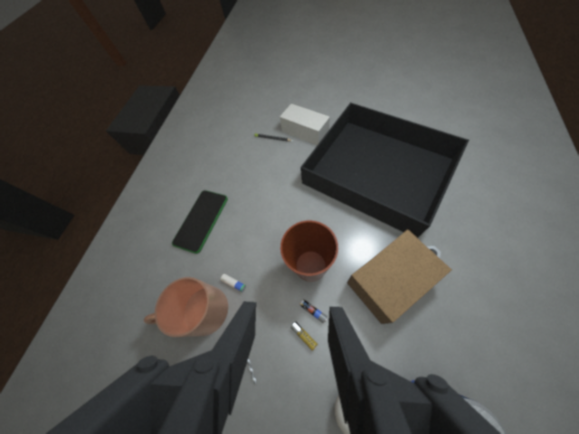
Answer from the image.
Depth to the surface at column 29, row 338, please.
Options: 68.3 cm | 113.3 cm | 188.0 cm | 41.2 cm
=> 113.3 cm
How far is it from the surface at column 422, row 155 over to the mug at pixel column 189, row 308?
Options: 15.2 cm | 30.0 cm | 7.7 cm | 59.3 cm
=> 59.3 cm
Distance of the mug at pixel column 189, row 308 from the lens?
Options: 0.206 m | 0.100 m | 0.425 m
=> 0.425 m
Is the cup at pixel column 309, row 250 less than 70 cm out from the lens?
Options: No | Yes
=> Yes
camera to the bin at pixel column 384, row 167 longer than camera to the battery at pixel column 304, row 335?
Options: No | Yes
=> Yes
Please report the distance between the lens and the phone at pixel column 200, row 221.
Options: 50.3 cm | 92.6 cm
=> 50.3 cm
